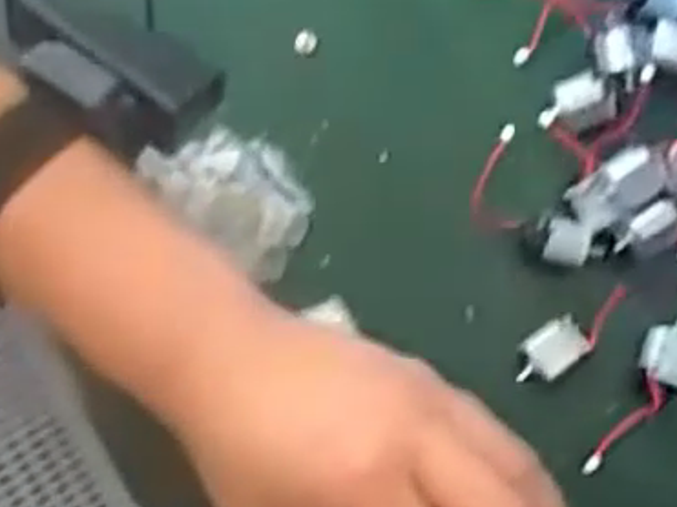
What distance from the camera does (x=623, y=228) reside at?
1.400 ft

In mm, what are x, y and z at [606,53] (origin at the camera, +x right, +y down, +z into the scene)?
(102, -76, 443)

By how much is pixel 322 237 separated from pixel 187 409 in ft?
0.411

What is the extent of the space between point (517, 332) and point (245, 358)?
139mm

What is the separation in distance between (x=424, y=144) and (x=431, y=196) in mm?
21

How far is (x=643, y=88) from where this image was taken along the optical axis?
0.450 m

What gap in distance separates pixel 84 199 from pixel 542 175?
17.6cm

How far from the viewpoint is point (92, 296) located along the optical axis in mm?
348

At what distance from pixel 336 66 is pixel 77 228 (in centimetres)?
14.5

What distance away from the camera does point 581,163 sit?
0.443 meters

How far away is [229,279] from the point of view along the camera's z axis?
1.170 feet

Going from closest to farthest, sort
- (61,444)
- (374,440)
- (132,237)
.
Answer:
(374,440), (132,237), (61,444)

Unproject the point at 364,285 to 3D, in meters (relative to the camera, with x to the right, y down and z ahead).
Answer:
(0.010, 0.012, 0.440)

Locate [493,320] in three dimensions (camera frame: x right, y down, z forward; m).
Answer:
(0.058, 0.025, 0.441)

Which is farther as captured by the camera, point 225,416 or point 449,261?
point 449,261

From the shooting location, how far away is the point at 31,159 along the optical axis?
36.6 centimetres

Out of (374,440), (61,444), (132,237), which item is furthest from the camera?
(61,444)

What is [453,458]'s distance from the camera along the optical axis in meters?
0.316

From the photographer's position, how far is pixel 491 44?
459mm

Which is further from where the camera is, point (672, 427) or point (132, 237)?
point (672, 427)

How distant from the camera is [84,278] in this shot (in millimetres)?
350

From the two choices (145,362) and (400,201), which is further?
(400,201)

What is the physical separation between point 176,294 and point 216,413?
0.041 meters
